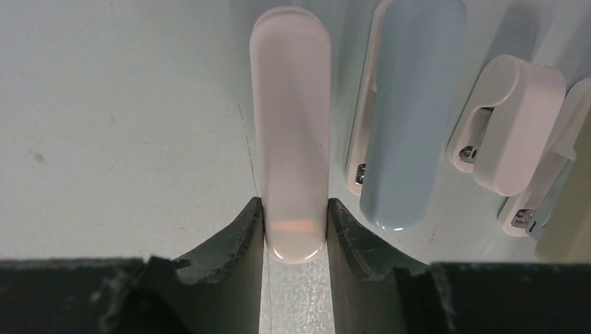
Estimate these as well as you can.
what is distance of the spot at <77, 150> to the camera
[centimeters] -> Roughly 16.8 centimeters.
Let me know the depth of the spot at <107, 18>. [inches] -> Around 5.6 inches.
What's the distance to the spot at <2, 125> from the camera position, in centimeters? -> Looks like 16.0 centimeters.
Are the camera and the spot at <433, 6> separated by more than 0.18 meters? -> No.
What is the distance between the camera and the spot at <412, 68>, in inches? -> It's 5.0 inches away.
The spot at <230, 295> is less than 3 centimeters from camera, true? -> No.
